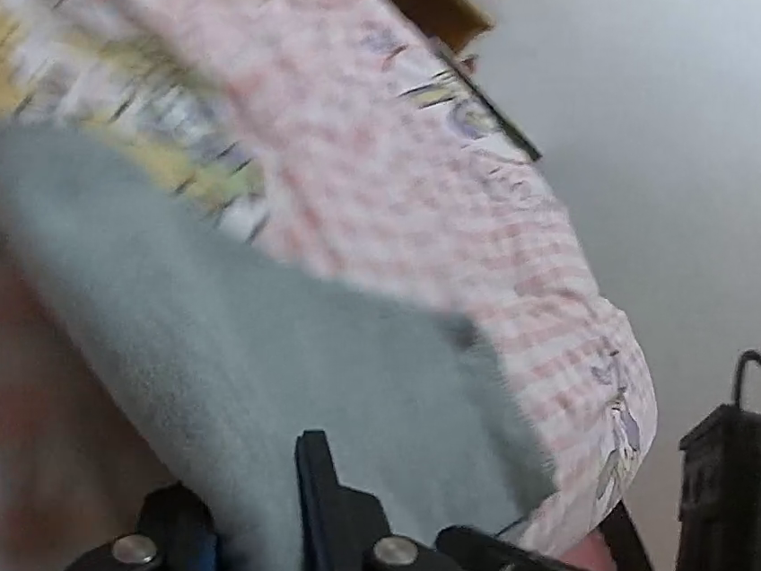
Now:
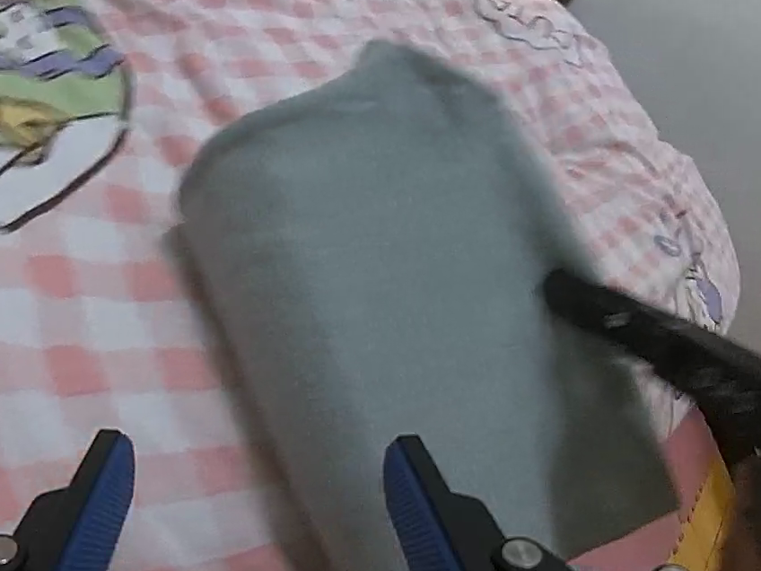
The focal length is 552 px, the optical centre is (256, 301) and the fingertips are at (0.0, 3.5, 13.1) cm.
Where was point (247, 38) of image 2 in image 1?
[324, 166]
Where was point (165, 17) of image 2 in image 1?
[272, 134]
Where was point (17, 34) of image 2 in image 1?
[180, 115]
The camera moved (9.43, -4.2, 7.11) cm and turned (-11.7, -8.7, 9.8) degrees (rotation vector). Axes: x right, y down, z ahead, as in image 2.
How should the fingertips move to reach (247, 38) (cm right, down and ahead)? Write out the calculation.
Same point in image 1: (324, 166)
Lens distortion: significant, but it mostly cancels in the depth
Corrected for the turn = (324, 166) rotated by (11.7, 8.7, -9.8) degrees = (383, 14)
Shift in x = 383 − 247 = 136 px
Pixels from centre = 383 − 256 = 127 px
Depth = (focal length × move right − pixels from centre × move ahead) ÷ shift = (552 × 9.43 − 127 × 7.11) ÷ 136 = (5205.36 − 902.97) ÷ 136 = 4302.39 ÷ 136 = 31.6 cm
Right of the camera ≈ -0.5 cm
Down from the camera ≈ -16.4 cm
From the fingertips = (right, down, depth) − fingertips = (-0.5, -16.4, 31.6) − (0.0, 3.5, 13.1) = (-0.5, -19.9, 18.5) cm
Between the fingers? no
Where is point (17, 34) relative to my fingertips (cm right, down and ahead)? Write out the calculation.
Same point in image 1: (180, 115)
Lens distortion: too large to triangulate
Depth ≈ 23.3 cm
Right of the camera ≈ -11.9 cm
Down from the camera ≈ -13.3 cm
From the fingertips = (right, down, depth) − fingertips = (-11.9, -13.3, 23.3) − (0.0, 3.5, 13.1) = (-11.9, -16.8, 10.2) cm
Between the fingers? no
